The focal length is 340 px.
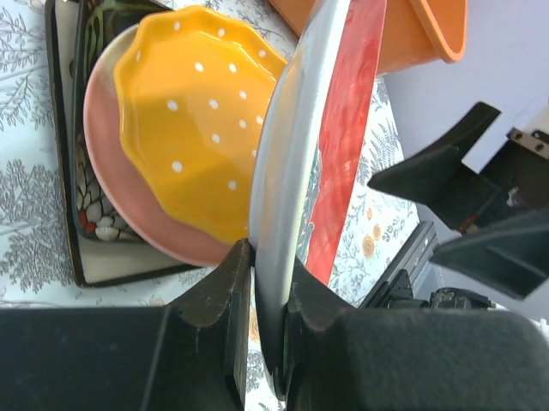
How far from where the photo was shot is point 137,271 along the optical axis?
254 millimetres

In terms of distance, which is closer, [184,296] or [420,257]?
[184,296]

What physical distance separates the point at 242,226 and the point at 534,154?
0.23 metres

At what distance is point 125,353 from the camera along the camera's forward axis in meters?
0.03

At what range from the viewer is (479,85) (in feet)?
1.97

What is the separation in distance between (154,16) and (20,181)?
0.15m

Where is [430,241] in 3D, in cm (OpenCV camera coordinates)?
(36.6, 7.3, 75.5)

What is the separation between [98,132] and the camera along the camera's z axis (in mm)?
220

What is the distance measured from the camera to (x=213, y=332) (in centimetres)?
4.6

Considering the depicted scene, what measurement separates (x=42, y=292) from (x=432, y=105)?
2.284 feet

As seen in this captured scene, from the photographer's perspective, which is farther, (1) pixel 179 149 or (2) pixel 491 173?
(2) pixel 491 173

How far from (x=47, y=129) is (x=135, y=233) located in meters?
0.10

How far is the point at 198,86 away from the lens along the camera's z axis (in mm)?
272

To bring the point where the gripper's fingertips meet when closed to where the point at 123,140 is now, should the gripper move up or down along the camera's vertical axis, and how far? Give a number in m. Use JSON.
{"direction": "up", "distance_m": 0.061}

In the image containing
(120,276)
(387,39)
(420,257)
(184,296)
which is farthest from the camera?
(420,257)

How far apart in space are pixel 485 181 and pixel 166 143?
258 millimetres

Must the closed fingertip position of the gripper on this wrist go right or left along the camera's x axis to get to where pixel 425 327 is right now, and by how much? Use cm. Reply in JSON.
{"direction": "right", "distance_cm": 1.7}

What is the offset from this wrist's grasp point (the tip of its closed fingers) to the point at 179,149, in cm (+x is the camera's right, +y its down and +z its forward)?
(-6.5, -6.3, 10.4)

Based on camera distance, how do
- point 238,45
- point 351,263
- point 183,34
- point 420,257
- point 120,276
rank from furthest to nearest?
point 420,257, point 351,263, point 238,45, point 183,34, point 120,276

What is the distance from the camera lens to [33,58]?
232 millimetres

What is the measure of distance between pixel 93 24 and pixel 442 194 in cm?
31.3

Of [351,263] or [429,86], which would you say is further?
[429,86]

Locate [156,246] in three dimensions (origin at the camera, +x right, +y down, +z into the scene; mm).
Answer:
(-78, 26, 235)

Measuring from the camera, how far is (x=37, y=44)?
0.23m

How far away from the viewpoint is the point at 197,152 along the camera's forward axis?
26.3 cm

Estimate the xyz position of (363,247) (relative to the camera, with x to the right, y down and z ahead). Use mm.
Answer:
(154, 63, 541)

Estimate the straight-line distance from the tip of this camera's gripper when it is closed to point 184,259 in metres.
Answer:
0.12
